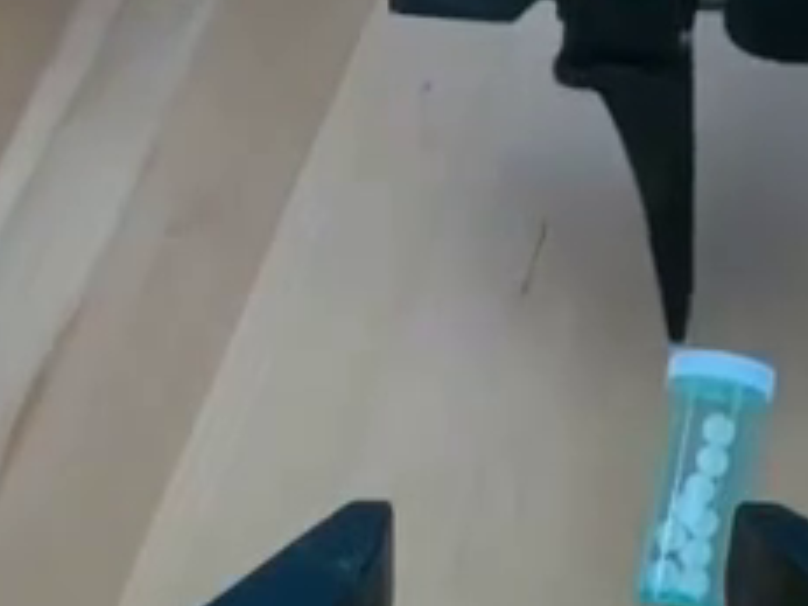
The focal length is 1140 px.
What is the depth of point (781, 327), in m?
0.299
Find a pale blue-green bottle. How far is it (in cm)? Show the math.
Pixel: (718, 383)
Edges: (662, 474), (751, 492)
Apparent span = √((751 − 662)² + (492 − 474)²) = 91 px
Real span ≈ 2.3 cm
Depth = focal length × real span ÷ apparent span = 1140 × 2.3 ÷ 91 = 28.8 cm
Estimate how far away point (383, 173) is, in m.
0.330
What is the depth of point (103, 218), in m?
0.339
